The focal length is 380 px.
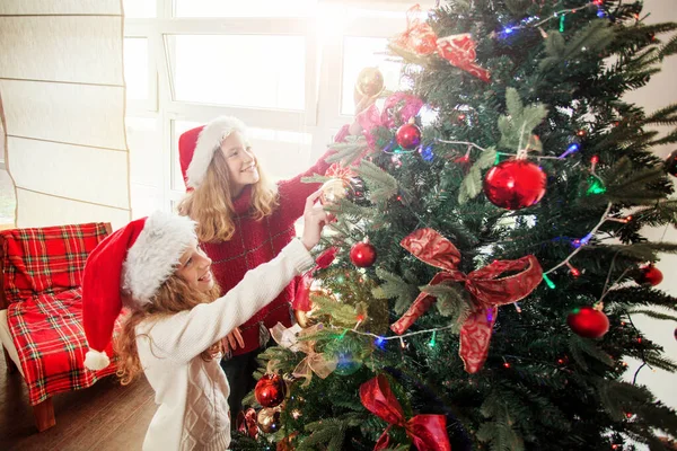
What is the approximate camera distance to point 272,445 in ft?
3.37

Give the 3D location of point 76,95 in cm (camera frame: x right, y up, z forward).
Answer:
(-165, 82, 237)

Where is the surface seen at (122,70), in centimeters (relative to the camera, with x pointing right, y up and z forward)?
(-127, 91, 221)

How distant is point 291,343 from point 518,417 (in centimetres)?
57

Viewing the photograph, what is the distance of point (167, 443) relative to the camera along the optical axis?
1.08 meters

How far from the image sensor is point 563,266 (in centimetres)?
69

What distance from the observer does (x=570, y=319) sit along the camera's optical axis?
57 centimetres

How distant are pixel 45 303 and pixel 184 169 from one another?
1.31 meters

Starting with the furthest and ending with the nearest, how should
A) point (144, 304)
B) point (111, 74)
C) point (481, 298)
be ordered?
point (111, 74) > point (144, 304) > point (481, 298)

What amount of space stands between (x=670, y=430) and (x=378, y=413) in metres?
0.43

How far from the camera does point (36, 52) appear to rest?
2.42 m

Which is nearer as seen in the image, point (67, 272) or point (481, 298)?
point (481, 298)

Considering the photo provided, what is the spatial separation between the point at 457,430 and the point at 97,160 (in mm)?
2557

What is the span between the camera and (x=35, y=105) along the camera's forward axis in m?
2.50

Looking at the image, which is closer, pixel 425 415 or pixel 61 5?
pixel 425 415

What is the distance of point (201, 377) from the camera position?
3.72 feet

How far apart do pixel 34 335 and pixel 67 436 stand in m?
0.51

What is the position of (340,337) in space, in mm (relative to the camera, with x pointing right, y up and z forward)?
(4, -232, 778)

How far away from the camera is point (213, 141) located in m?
1.43

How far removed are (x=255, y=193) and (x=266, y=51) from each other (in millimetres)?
1277

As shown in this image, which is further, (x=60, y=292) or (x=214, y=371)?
(x=60, y=292)

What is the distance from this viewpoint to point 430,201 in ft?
2.43

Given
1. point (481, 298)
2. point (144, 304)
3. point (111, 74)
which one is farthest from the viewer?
point (111, 74)
